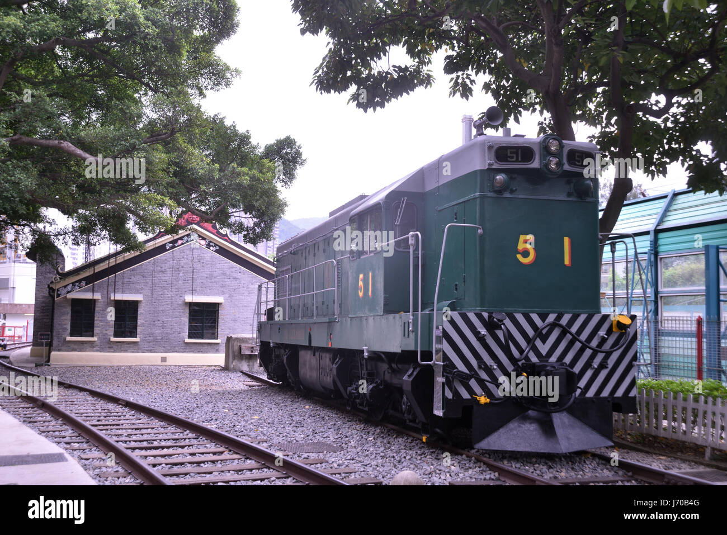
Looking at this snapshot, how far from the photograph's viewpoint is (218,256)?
26.2m

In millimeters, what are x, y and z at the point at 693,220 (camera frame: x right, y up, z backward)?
(8283, 1180, -15523)

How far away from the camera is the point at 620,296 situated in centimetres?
1828

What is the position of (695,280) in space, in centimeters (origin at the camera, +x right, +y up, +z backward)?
(824, -32, -1534)

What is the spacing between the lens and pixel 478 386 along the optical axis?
258 inches

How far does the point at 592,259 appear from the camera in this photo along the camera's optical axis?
7395 millimetres

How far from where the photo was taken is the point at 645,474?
19.8 feet

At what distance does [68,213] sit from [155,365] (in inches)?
325

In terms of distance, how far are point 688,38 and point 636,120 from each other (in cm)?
172

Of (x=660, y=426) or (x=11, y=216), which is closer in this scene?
(x=660, y=426)

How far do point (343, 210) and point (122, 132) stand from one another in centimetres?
842

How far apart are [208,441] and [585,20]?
7830 millimetres

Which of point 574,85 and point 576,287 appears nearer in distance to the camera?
point 576,287

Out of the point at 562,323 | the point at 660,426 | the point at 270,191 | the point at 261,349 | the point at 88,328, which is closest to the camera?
the point at 562,323

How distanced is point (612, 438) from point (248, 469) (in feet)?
13.0

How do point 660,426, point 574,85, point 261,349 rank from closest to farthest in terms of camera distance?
point 660,426 < point 574,85 < point 261,349

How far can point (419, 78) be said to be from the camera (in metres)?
11.8

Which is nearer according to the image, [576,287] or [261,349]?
[576,287]

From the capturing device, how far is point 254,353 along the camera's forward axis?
21609mm

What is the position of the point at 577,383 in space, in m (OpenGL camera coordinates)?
(2.35, -1.27, -6.76)

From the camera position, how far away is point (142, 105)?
1806cm

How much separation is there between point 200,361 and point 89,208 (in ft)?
33.4

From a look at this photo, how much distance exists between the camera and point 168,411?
1091 cm
